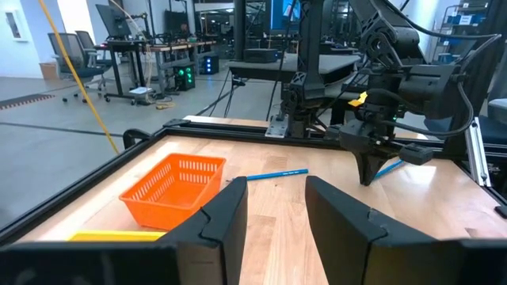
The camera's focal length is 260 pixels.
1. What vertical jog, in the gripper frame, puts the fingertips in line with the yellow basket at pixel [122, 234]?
14.3 centimeters down
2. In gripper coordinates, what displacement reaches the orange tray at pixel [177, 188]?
15.6 centimeters left, 18.3 centimeters down, 32.0 centimeters forward
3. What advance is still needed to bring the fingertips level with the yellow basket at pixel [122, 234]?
14.4 centimeters
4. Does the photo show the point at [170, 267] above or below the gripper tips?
Below
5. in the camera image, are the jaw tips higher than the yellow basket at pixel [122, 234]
Yep
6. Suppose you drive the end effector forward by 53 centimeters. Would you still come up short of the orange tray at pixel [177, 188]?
Nope
